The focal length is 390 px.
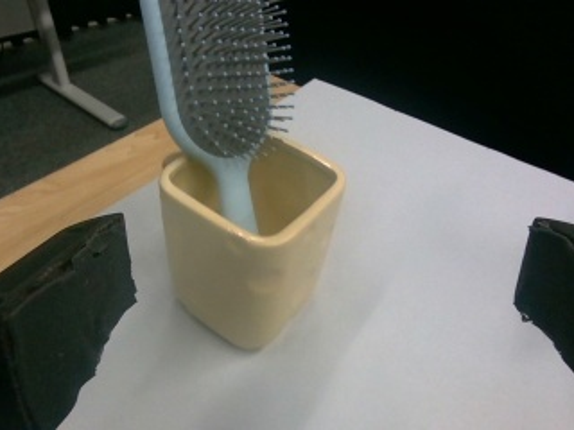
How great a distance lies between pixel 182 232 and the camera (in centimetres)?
20.7

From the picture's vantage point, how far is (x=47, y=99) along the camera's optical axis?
60.70 inches

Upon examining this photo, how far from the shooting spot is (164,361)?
0.801 ft

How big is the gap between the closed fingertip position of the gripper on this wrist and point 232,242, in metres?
0.082

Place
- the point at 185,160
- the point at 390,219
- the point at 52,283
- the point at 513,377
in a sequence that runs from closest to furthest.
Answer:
the point at 52,283 < the point at 185,160 < the point at 513,377 < the point at 390,219

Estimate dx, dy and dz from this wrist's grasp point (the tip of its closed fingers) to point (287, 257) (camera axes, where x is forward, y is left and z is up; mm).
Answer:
(78, 10, -14)

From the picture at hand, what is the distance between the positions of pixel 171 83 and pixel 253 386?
0.182m

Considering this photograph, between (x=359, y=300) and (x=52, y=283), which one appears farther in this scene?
(x=359, y=300)

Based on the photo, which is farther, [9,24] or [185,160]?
[9,24]

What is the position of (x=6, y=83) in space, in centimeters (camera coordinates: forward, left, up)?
(158.4, 116.0, 54.5)

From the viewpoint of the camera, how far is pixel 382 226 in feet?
1.184

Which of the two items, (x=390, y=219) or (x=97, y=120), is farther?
(x=97, y=120)

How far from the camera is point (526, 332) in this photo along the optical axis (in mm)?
297

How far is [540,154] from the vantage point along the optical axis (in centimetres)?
54.9

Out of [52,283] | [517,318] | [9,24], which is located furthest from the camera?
[9,24]

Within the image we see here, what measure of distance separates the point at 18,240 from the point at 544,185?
0.538m

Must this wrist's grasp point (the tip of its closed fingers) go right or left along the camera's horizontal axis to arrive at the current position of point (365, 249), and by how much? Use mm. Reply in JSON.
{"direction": "right", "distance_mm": 57}

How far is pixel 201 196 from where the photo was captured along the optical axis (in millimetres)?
238

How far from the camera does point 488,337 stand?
0.289 meters

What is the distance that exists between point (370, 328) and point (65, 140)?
4.693 ft

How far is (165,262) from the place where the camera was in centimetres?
29.8

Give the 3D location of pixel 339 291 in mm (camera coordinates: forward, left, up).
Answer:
(302, -41, -59)

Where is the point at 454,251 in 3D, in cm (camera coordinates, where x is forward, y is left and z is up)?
(34.9, -15.1, -3.3)

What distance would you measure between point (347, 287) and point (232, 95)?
17.2cm

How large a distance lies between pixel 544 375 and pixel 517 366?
1.9 cm

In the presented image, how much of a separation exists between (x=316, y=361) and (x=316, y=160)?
0.132 m

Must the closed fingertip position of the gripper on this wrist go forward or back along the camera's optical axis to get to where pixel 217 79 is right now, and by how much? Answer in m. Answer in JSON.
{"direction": "forward", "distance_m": 0.089}
